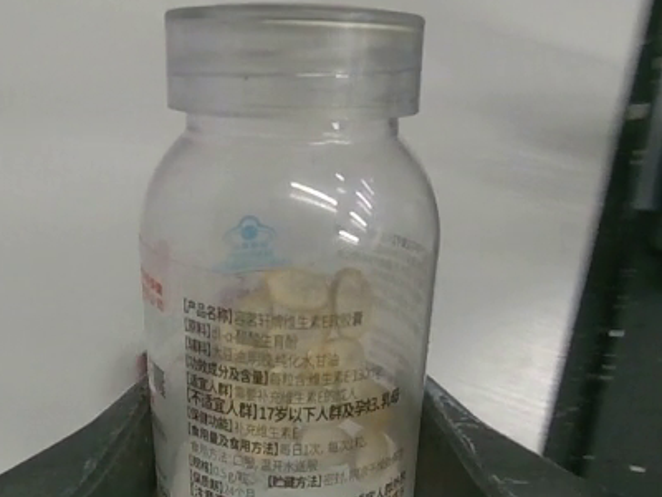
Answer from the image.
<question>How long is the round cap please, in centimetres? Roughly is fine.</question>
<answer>around 4 centimeters</answer>
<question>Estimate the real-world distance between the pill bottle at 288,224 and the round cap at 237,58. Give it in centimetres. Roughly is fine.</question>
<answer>around 2 centimeters</answer>
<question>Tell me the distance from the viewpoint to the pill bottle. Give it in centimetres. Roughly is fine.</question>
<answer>around 9 centimeters</answer>
